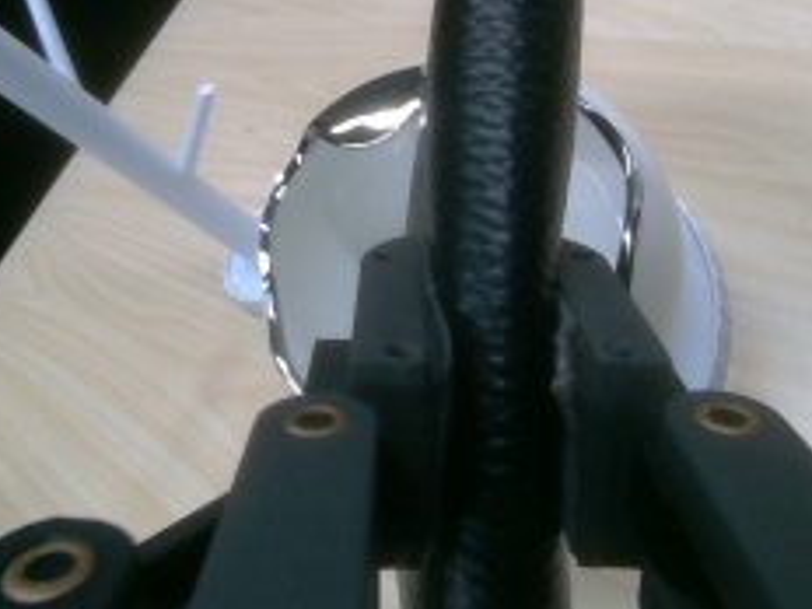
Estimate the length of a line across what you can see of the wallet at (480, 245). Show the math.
Actual span: about 1.6 cm
Opposite edges: (428, 243), (557, 248)
Span in pixels = sqrt((557 - 428)^2 + (248 - 243)^2) = 129 px
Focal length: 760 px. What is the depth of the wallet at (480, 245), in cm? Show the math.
Distance from the camera = focal length * actual span / span in pixels = 760 * 1.6 / 129 = 9.4 cm
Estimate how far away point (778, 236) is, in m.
0.274
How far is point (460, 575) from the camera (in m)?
0.085
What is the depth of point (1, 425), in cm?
46.9
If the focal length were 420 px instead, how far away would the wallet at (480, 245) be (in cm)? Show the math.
Distance from the camera = focal length * actual span / span in pixels = 420 * 1.6 / 129 = 5.2 cm
